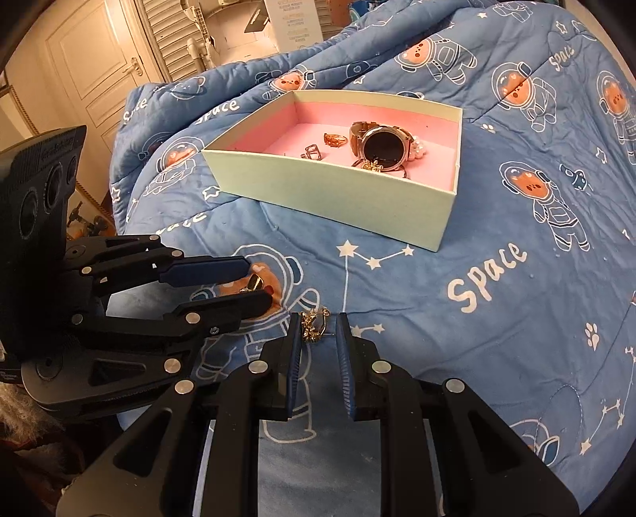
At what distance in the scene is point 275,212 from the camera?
18.7 centimetres

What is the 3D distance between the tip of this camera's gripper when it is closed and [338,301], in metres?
0.017

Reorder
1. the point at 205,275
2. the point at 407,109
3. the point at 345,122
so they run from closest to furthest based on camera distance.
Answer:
the point at 205,275, the point at 407,109, the point at 345,122

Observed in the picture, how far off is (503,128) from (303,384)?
0.349m

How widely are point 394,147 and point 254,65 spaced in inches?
11.25

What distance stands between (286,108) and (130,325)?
0.897ft

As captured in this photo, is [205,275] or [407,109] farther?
[407,109]

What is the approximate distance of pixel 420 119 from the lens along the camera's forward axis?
0.206m

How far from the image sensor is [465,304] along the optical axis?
0.119 meters

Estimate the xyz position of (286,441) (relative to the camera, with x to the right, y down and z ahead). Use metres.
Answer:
(-0.015, 0.088, 0.092)

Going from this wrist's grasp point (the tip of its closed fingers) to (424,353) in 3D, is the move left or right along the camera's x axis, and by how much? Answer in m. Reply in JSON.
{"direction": "right", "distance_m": 0.054}

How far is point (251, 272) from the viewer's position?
0.512 ft

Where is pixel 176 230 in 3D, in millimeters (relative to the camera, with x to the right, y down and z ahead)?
(-127, -23, 194)

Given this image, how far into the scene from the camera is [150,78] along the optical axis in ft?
3.924

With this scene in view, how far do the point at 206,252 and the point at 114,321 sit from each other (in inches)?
4.07

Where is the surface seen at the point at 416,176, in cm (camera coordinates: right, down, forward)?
(8.5, -6.8, 19.0)

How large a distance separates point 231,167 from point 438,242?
163 mm

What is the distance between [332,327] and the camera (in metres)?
0.126

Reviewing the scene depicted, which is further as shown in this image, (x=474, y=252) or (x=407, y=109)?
(x=407, y=109)

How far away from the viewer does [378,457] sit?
8.2cm

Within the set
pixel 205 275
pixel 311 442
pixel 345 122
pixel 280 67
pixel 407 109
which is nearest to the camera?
pixel 311 442

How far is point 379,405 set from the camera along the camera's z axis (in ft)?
0.217

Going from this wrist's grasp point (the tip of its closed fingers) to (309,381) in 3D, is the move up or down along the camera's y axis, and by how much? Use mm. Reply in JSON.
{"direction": "down", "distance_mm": 26}

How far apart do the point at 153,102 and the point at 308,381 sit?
0.414 m

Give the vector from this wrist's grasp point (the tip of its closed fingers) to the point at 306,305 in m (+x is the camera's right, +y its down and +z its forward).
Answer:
(-0.007, -0.008, 0.009)

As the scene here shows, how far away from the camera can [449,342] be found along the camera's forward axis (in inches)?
4.31

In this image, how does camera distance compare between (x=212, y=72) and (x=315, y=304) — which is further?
(x=212, y=72)
